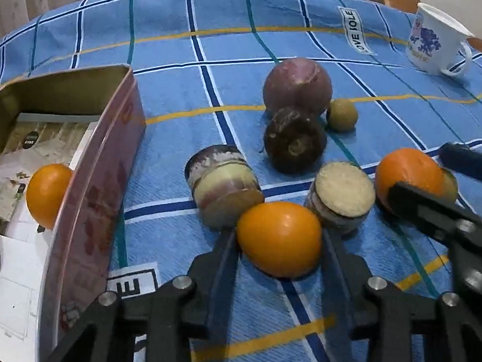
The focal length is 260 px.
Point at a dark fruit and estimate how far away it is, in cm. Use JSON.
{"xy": [296, 140], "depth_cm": 15.0}
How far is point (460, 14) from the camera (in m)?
1.81
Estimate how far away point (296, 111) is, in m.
0.15
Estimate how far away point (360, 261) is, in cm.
9.0
